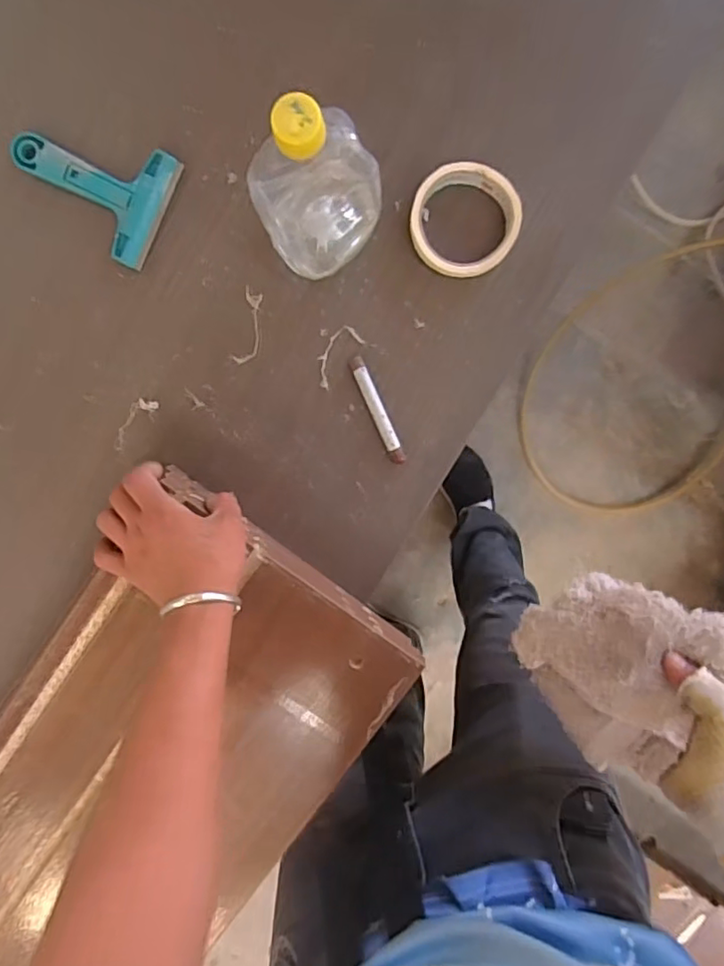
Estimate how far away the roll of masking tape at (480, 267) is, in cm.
51.6
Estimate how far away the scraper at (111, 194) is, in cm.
52.4
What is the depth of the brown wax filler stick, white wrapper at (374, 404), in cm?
54.3
